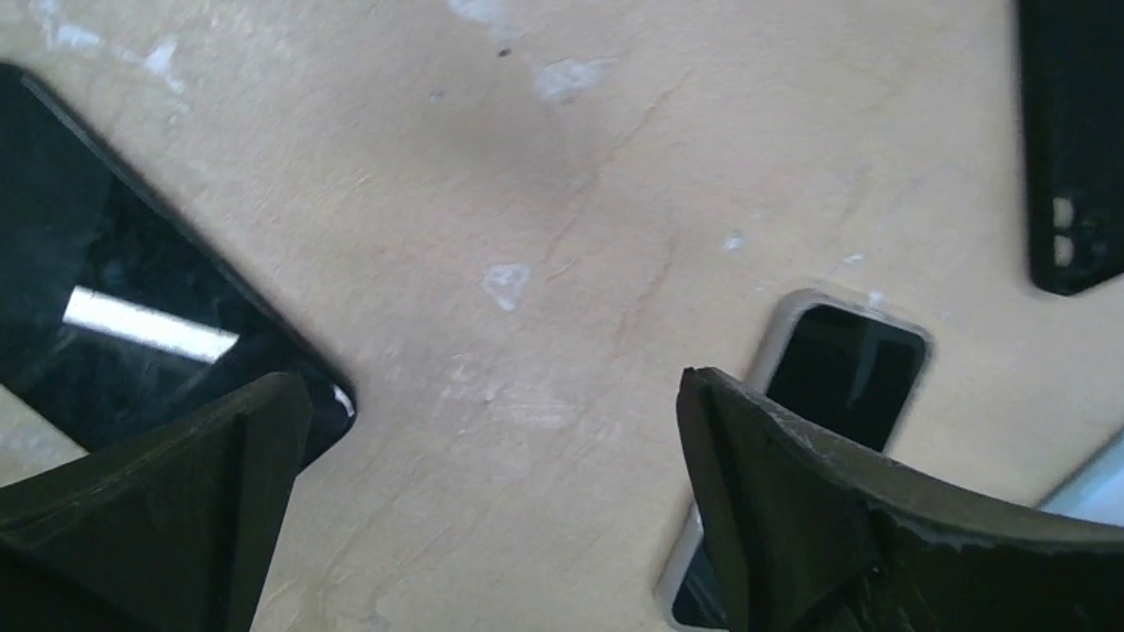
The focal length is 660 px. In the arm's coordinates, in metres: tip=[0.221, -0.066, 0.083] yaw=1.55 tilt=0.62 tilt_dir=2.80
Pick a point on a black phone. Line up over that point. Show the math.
Black phone: at (41, 259)
Spot straight below the gripper: (454, 291)
Gap right in the picture ~ -0.119 m
Gap up in the picture ~ 0.018 m
Picture right, in the arm's axes = (cos(yaw), sin(yaw)) = (cos(1.55), sin(1.55)) = (0.021, 1.000)
Picture up, in the arm's axes = (-sin(yaw), cos(yaw)) = (-1.000, 0.021)
Move = gap right * picture right + gap up * picture up = -0.119 * (0.021, 1.000) + 0.018 * (-1.000, 0.021) = (-0.020, -0.119) m
Goal = tip + move = (0.221, -0.066) + (-0.020, -0.119) = (0.201, -0.185) m
Distance to move = sqrt((-0.020)**2 + (-0.119)**2) = 0.121 m
Lined up before the move (within 0.02 m)? 0.121 >= 0.02, so no
